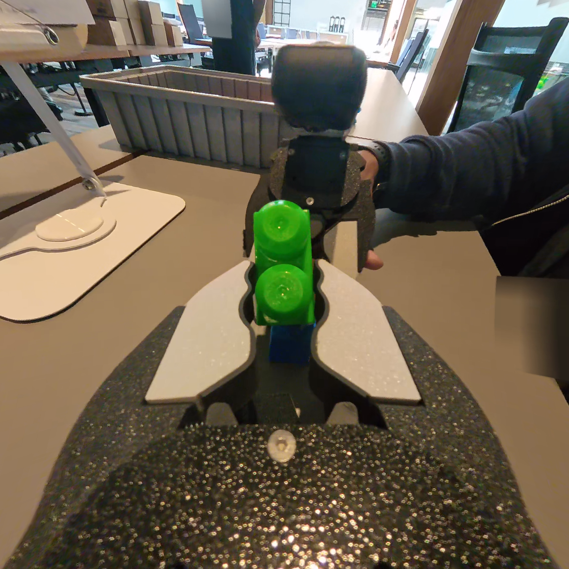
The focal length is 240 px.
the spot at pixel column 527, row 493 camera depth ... 5.6 inches
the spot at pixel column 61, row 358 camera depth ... 7.0 inches
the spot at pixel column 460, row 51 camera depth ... 47.5 inches
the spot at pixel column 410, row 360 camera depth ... 2.8 inches
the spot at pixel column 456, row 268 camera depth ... 11.3 inches
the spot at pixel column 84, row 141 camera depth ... 18.4 inches
